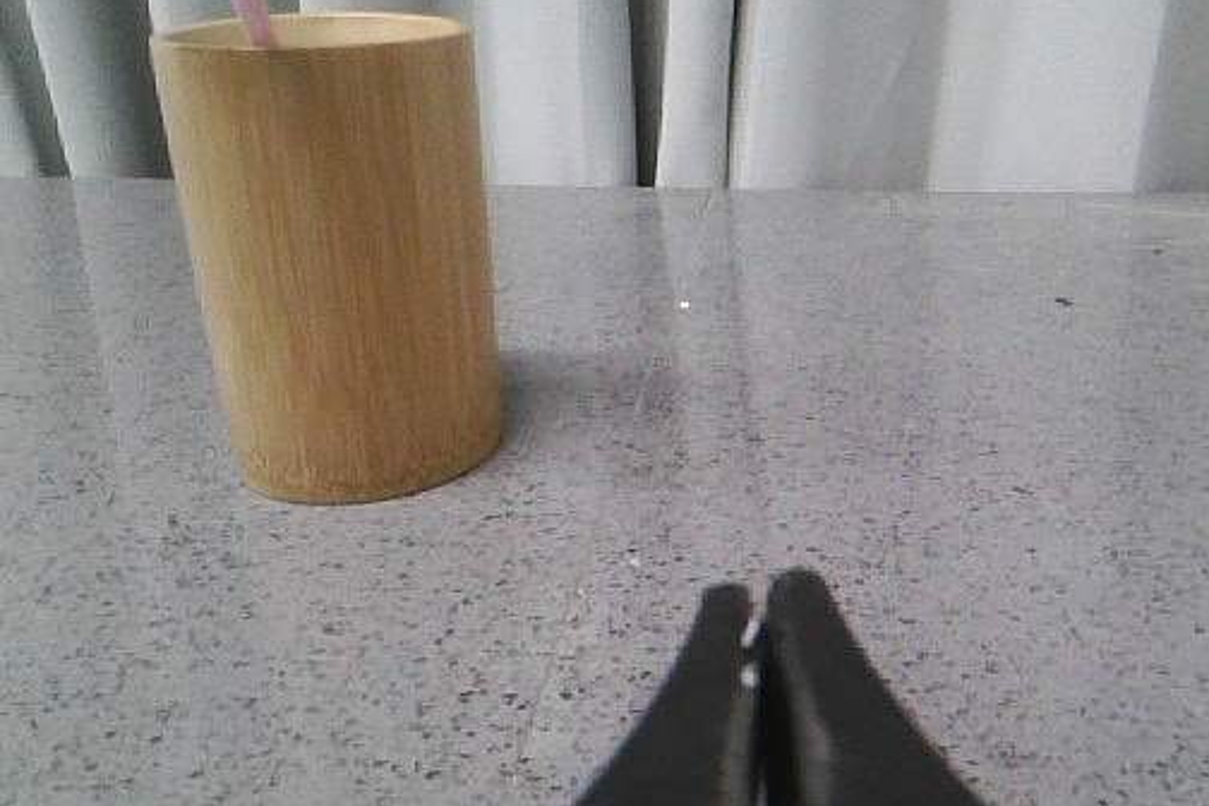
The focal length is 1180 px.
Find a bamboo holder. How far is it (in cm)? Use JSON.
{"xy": [327, 145], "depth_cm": 30.1}
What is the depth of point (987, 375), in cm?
43.2
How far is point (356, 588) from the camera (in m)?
0.30
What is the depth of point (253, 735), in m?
0.25
